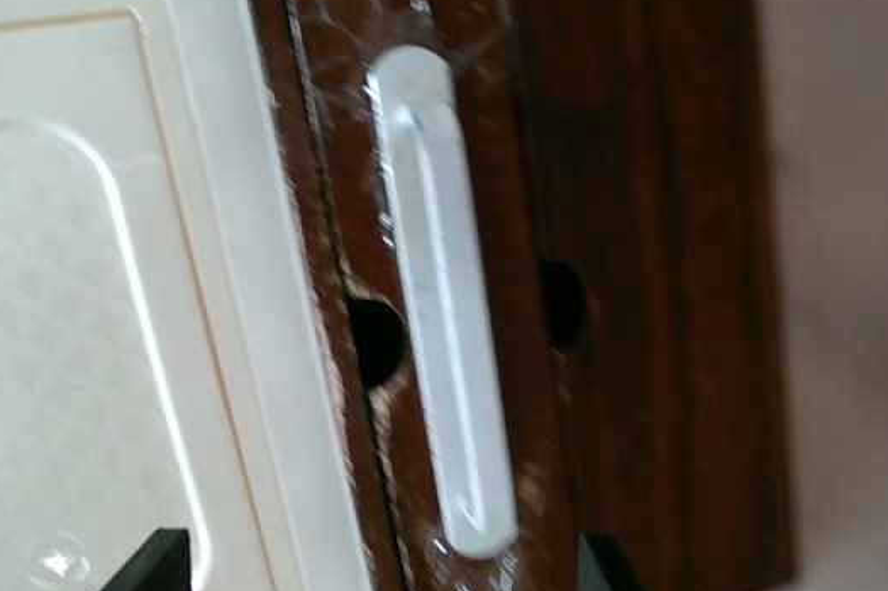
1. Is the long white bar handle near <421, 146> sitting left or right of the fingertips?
right
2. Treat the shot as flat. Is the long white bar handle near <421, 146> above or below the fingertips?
above
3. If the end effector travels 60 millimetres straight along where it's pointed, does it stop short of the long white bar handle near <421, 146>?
yes
